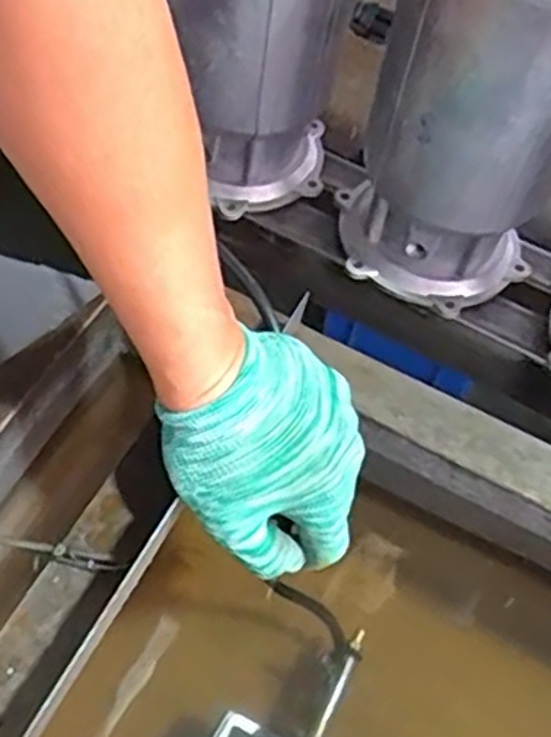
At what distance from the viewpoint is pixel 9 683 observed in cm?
40.2

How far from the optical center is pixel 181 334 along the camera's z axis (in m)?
0.37

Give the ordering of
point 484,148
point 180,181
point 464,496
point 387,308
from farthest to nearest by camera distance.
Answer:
point 387,308 → point 464,496 → point 484,148 → point 180,181

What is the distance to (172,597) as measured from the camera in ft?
2.01

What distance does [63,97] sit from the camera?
0.28 meters

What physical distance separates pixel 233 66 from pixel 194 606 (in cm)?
37.9

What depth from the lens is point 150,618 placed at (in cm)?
59.9

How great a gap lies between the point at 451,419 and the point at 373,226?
0.14 meters

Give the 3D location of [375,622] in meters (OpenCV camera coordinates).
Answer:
(0.071, 0.183, 0.601)

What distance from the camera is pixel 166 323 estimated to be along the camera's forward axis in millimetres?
362

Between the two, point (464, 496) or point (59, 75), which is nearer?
point (59, 75)

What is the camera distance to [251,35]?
473 mm

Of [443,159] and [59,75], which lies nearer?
[59,75]

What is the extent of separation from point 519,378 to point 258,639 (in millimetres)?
264

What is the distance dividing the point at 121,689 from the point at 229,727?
92mm

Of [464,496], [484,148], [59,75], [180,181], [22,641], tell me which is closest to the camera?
[59,75]

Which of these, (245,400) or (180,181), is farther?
(245,400)

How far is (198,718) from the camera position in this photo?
563 millimetres

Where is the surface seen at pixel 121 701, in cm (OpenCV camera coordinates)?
(-10.5, 22.6, 55.9)

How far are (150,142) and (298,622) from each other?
1.368ft

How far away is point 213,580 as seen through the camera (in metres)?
0.62

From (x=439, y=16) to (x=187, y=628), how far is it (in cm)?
43.5

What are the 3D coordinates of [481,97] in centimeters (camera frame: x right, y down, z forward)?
(10.5, -13.9, 42.8)
